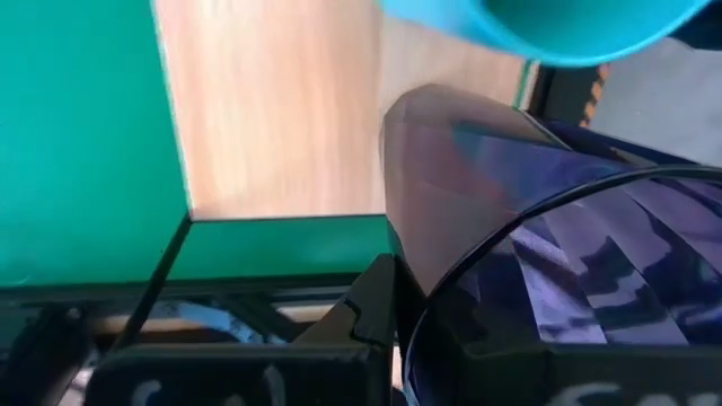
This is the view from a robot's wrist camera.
The z-distance from the camera to the spot at pixel (150, 159) is 243mm.
Between the spot at pixel (175, 222) and the spot at pixel (345, 122), the lens is nearest to the spot at pixel (345, 122).
Seen from the camera, of the spot at pixel (417, 352) and the spot at pixel (331, 79) the further one is the spot at pixel (331, 79).
